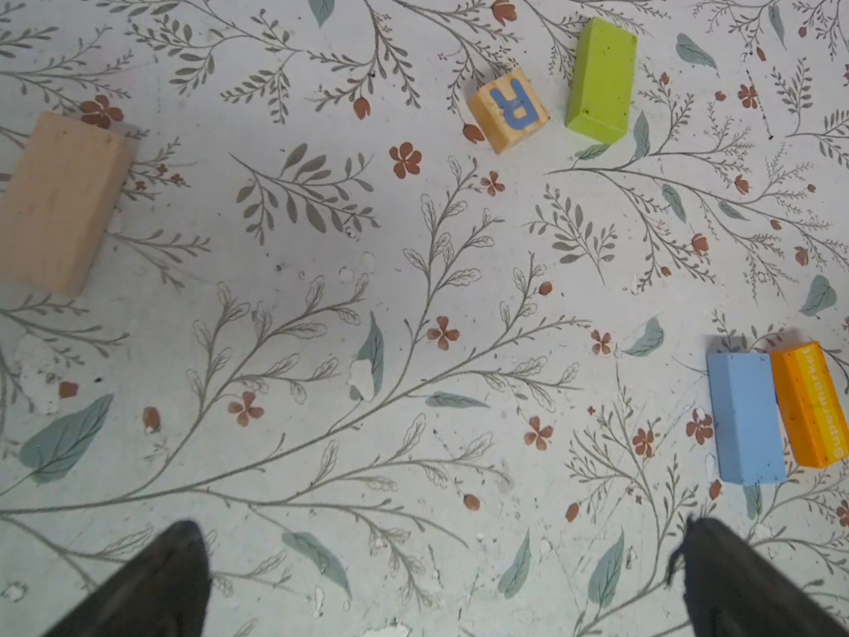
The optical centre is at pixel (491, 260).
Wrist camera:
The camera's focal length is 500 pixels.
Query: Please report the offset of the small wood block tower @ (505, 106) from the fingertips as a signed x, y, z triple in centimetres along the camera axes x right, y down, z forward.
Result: (2.8, -12.3, 15.8)
